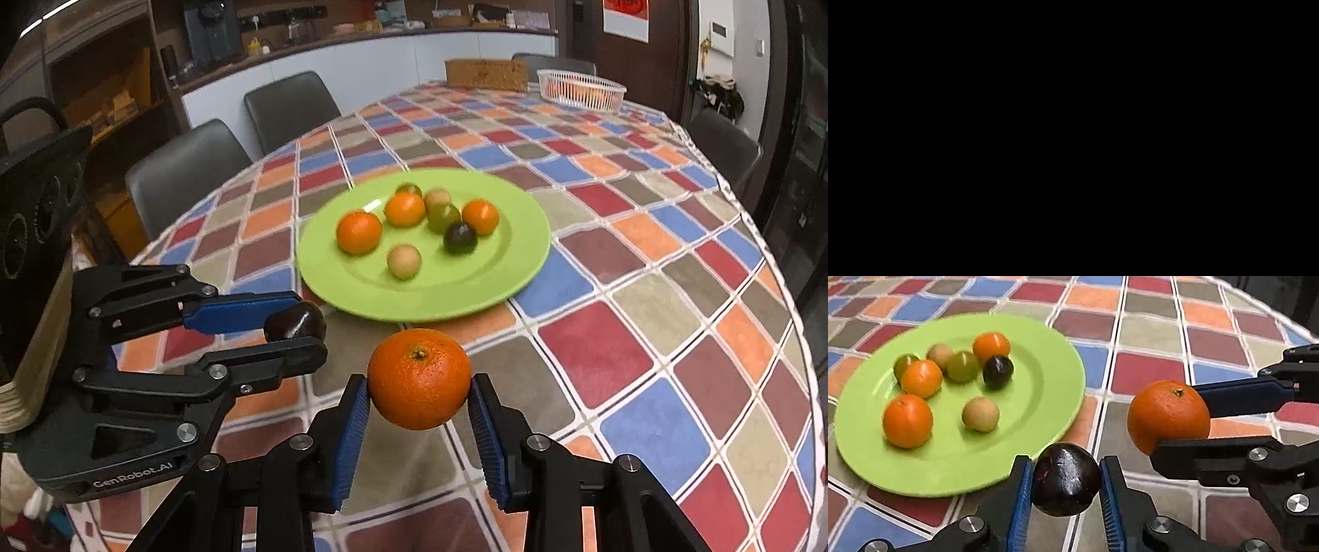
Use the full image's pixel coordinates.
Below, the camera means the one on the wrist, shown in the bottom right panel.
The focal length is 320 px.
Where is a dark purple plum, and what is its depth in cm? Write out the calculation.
Location: (1067, 479)
Opposite edges: (1063, 517), (1070, 443)
Size in pixels = √((1070 - 1063)² + (517 - 443)²) = 74 px
Actual size ≈ 2.8 cm
Depth = focal length · actual size / size in pixels = 320 · 2.8 / 74 = 12.1 cm
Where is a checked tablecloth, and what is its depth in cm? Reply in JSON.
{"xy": [1173, 322], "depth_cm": 36.7}
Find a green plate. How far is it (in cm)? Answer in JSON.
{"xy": [1038, 411], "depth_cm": 23.8}
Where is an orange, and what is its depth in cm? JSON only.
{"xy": [1168, 423], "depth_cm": 13.7}
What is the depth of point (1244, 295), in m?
0.429
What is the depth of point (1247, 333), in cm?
35.4
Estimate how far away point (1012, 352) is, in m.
0.307
